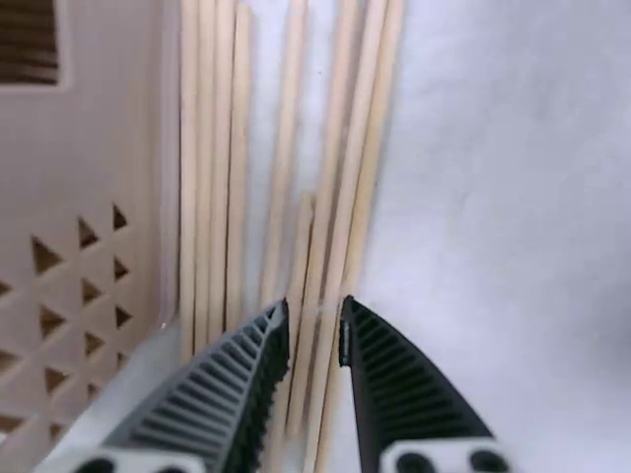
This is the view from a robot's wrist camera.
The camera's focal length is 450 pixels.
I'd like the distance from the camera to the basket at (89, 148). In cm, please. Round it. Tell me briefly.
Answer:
Roughly 11 centimeters.
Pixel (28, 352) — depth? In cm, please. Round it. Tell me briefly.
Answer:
Roughly 10 centimeters.
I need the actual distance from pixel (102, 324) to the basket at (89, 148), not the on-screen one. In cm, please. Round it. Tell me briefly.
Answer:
Roughly 5 centimeters in a straight line.
